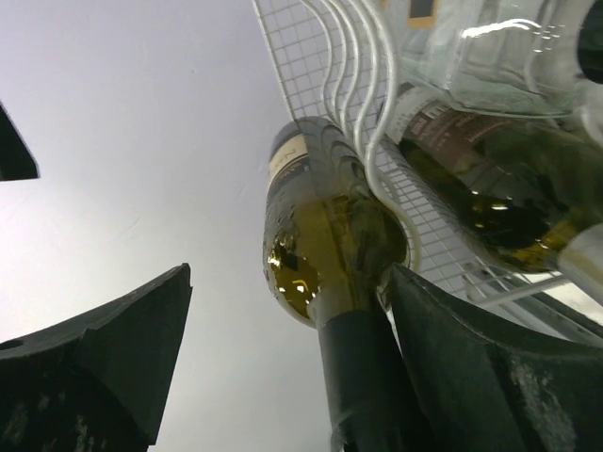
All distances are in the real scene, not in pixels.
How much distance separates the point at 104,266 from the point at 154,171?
0.485 ft

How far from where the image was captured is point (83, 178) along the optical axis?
0.472m

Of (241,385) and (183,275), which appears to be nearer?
(183,275)

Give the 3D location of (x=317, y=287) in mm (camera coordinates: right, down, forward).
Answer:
(5, 23, 146)

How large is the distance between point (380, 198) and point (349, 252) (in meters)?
0.040

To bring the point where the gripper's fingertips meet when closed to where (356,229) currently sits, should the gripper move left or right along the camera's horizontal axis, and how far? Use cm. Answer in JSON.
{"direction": "right", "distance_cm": 2.8}

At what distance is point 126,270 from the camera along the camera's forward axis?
0.495 m

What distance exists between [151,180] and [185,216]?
0.062 meters

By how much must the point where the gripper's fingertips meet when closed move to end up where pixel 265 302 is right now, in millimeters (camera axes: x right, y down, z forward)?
(-47, 81, 353)

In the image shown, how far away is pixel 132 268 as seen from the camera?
49.4cm

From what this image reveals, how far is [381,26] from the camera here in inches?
5.49

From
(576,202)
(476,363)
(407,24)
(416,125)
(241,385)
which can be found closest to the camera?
(476,363)

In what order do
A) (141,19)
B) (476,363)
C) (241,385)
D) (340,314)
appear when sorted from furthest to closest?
(241,385) > (141,19) > (340,314) > (476,363)

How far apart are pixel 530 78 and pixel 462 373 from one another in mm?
111

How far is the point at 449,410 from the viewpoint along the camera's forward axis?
9.2 cm

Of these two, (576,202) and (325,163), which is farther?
(325,163)

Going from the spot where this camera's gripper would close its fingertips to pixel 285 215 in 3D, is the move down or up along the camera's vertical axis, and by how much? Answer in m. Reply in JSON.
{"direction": "up", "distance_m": 0.026}

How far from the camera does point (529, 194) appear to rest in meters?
0.170

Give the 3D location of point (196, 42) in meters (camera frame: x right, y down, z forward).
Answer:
(-0.132, -0.227, 0.447)

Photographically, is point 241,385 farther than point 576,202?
Yes

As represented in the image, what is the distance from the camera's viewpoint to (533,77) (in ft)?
0.433

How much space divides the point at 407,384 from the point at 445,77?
4.66 inches

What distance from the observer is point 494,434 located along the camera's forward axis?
0.237ft

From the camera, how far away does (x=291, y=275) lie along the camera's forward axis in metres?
0.155

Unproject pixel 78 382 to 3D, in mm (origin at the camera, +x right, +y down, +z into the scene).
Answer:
(-47, 32, 76)

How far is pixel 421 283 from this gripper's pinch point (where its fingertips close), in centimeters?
5.2

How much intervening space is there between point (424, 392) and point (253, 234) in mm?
392
